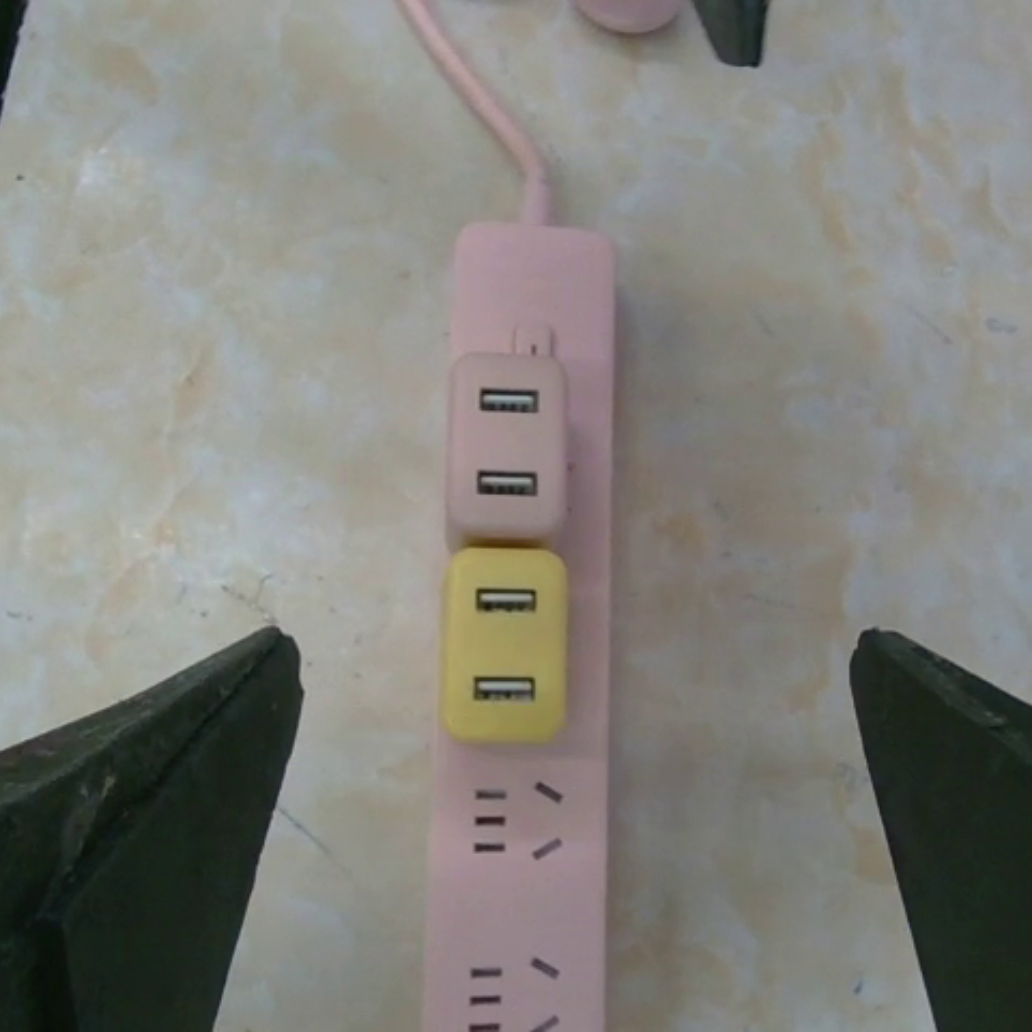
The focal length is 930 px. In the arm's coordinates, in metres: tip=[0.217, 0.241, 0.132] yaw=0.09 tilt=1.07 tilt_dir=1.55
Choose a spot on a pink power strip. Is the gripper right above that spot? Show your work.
Pink power strip: at (514, 955)
Where the gripper would land: (543, 661)
Gap right in the image ~ 0.001 m
Gap up in the image ~ -0.068 m
Image right, in the arm's axes = (cos(yaw), sin(yaw)) = (cos(0.09), sin(0.09)) = (0.996, 0.090)
Image up, in the arm's axes = (-sin(yaw), cos(yaw)) = (-0.090, 0.996)
Move = gap right * image right + gap up * image up = 0.001 * (0.996, 0.090) + (-0.068) * (-0.090, 0.996) = (0.007, -0.068) m
Goal = tip + move = (0.217, 0.241) + (0.007, -0.068) = (0.224, 0.173) m
Distance to move = sqrt(0.007**2 + (-0.068)**2) = 0.068 m
Lined up (within 0.02 m)? 0.068 >= 0.02, so no
